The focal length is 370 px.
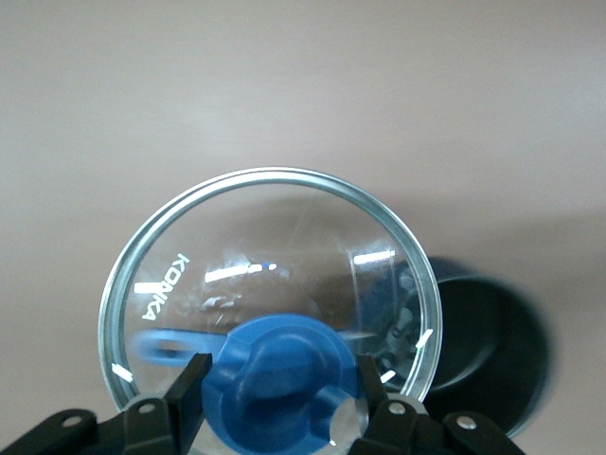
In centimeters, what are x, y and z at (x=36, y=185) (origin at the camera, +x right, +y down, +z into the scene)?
(-25.6, -4.4, 34.5)

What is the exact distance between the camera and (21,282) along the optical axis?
0.361 metres

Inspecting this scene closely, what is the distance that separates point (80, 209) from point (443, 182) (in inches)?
14.00

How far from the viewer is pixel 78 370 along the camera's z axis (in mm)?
379

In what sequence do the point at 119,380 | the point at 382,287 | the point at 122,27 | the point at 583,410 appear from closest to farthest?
1. the point at 119,380
2. the point at 382,287
3. the point at 122,27
4. the point at 583,410

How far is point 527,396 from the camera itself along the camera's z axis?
0.327m

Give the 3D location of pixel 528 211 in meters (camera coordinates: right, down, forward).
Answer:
(0.228, -0.020, 0.372)

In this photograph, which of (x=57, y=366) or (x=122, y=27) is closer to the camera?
(x=122, y=27)

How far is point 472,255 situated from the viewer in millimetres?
377

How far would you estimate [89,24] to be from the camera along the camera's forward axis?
32.2cm

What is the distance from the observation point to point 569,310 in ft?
1.290

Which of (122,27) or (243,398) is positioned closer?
(243,398)

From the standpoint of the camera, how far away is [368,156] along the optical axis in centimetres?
35.5

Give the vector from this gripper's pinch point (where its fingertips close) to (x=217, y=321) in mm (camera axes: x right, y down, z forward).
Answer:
(-40, -11, 44)

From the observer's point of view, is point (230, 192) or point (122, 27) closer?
point (230, 192)

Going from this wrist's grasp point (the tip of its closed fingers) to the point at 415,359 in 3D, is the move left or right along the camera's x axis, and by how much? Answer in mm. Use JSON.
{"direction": "right", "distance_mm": 72}

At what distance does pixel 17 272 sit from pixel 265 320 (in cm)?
34.2

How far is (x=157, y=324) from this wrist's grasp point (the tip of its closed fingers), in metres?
0.083

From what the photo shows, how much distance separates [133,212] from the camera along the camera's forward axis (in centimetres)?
35.4

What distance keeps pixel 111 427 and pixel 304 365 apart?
0.218 ft

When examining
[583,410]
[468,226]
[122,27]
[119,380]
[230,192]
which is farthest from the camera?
[583,410]

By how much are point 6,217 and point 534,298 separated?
54.1 centimetres

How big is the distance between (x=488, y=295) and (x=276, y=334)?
276mm

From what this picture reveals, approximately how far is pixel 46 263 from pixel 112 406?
0.165m

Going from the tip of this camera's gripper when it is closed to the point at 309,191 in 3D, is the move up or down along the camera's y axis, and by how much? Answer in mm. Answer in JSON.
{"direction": "up", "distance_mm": 89}

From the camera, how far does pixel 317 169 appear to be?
1.167 ft

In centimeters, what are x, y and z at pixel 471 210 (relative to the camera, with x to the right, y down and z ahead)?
(16.7, -2.1, 36.9)
